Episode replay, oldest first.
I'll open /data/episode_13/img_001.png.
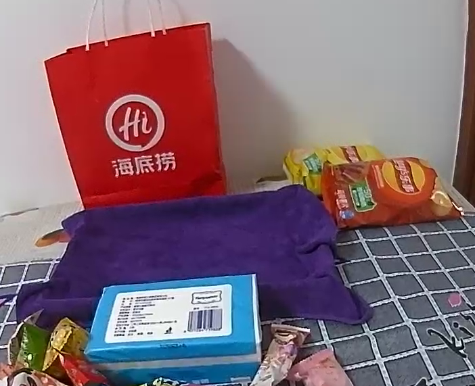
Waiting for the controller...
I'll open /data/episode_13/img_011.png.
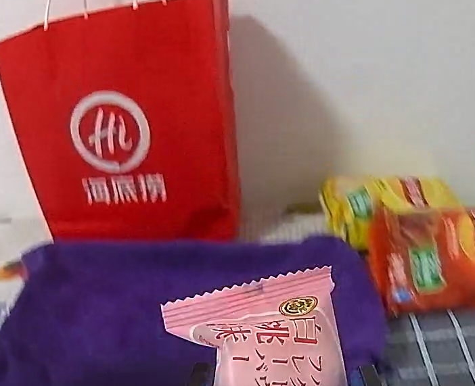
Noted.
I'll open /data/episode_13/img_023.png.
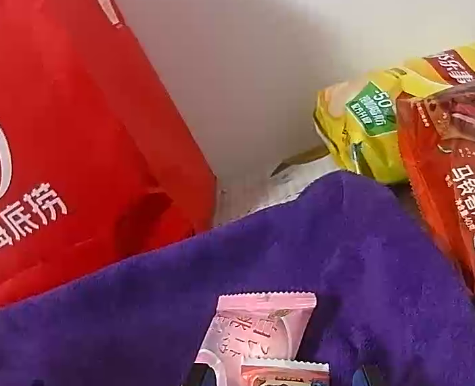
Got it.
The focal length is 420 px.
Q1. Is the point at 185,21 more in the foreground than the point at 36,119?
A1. no

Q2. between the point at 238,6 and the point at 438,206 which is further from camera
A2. the point at 238,6

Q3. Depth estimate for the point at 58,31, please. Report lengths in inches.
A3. approximately 8.2 in

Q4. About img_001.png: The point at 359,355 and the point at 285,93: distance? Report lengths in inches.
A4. approximately 18.3 in

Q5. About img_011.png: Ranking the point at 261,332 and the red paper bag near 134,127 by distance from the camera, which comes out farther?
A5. the red paper bag near 134,127

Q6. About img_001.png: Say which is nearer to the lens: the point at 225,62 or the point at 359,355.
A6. the point at 359,355

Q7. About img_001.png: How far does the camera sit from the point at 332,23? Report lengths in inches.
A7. approximately 25.3 in

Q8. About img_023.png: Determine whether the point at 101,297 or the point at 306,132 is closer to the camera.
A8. the point at 101,297

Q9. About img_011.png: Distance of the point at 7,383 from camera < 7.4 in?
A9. no

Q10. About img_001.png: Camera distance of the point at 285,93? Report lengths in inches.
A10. approximately 27.2 in

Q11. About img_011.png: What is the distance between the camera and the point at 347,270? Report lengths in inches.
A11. approximately 14.3 in

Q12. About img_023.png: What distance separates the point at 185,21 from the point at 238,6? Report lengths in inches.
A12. approximately 1.7 in

